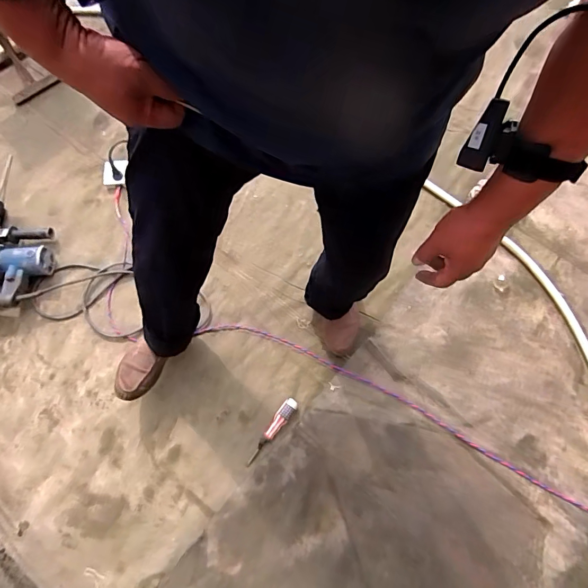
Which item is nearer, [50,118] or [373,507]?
[373,507]

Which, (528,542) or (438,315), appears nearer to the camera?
(528,542)

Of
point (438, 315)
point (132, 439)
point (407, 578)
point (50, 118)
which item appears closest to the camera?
point (407, 578)

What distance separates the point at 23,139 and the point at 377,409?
139.9cm

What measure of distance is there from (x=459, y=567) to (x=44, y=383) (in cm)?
109.8

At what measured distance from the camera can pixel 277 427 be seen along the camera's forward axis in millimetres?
1007

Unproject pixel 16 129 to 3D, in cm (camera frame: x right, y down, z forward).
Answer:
(-92.0, -54.5, 134.7)

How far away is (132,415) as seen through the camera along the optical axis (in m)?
1.040

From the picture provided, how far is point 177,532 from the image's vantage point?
0.928m

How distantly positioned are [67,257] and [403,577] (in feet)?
3.988

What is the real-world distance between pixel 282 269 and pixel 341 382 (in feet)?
1.204

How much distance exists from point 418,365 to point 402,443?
20.8 cm

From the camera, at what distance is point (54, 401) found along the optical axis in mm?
1050

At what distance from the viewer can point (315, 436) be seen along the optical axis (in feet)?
3.344

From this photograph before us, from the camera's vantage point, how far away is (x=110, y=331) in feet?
3.677

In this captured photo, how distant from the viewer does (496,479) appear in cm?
95.8

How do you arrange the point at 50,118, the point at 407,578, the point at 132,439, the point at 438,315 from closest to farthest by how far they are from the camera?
the point at 407,578 < the point at 132,439 < the point at 438,315 < the point at 50,118

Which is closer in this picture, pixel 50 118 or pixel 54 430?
pixel 54 430

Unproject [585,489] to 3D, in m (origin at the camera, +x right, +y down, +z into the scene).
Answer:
(0.687, 0.461, 0.961)

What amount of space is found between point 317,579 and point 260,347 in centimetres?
55.2

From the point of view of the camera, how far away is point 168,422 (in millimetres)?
1031

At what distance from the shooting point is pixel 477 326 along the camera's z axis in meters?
1.137

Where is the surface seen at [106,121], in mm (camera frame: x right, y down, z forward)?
(-620, -571, 1348)
